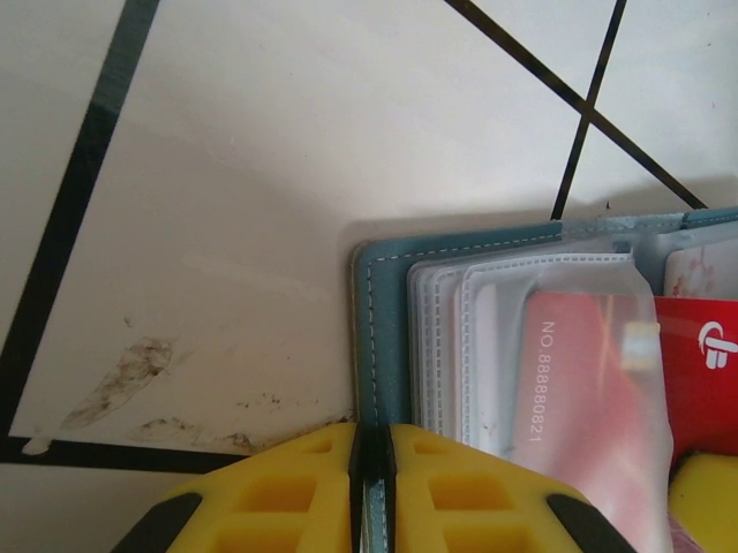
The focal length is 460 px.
far object the surface at [142, 293] vs the surface at [671, 492]	the surface at [671, 492]
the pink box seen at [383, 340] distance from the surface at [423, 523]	pink box not found
the red card seen at [587, 380] z-depth	9.8 centimetres
